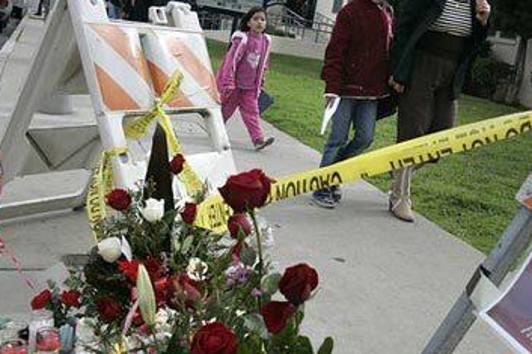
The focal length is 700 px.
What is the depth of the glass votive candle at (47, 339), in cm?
227.5
